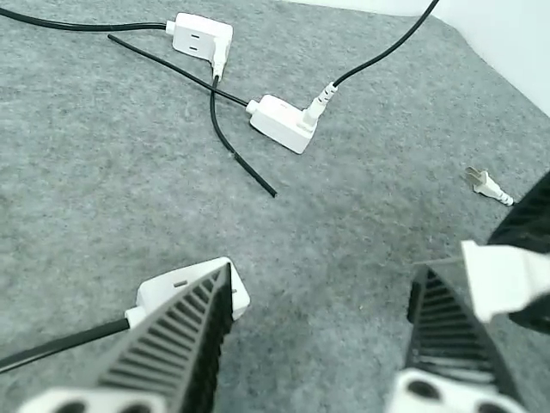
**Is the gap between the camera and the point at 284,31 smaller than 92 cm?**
yes

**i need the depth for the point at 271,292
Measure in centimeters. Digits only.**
23.0

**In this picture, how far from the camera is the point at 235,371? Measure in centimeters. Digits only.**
19.5

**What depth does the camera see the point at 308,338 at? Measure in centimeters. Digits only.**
21.9

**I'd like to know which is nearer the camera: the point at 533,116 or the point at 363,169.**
point at 363,169

